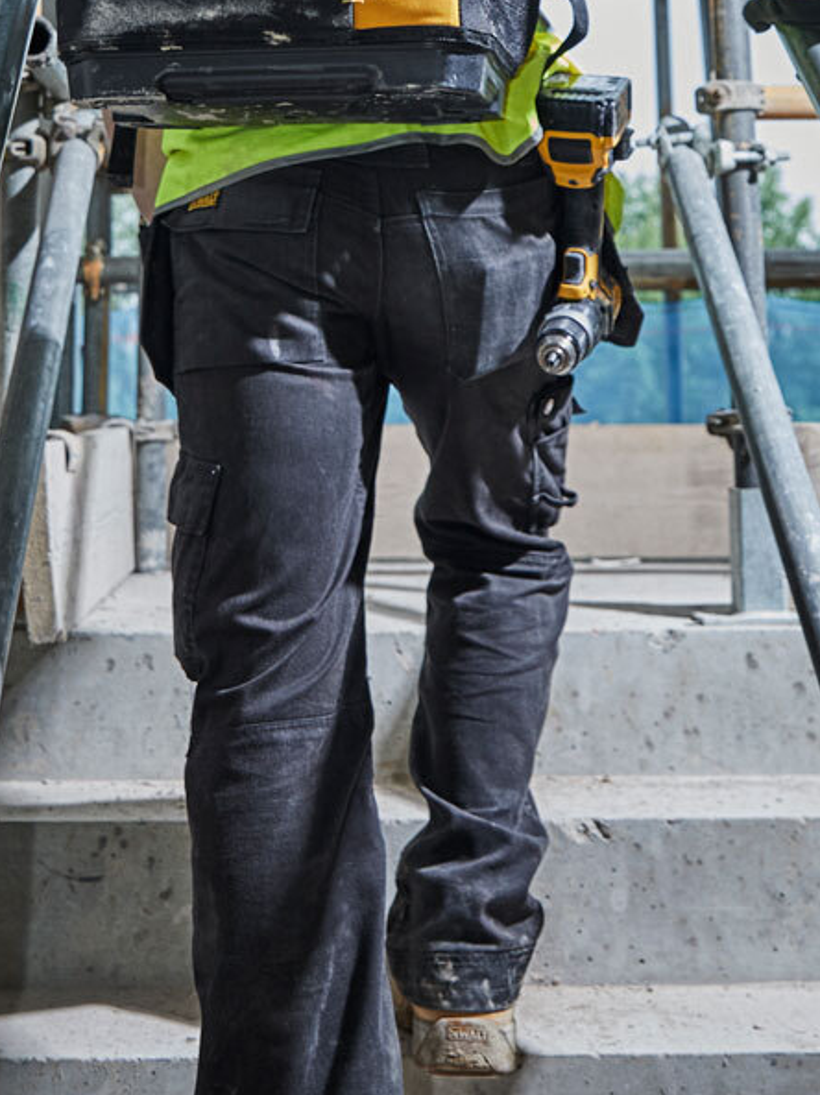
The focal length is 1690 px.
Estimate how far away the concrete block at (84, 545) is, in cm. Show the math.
Opposite edges: (75, 419), (65, 638)
True size ≈ 36.4 cm
Size in the image = sqrt((75 - 65)^2 + (638 - 419)^2) = 219 px
Distance from the camera = focal length * true size / size in the image = 1690 * 36.4 / 219 = 280.9 cm
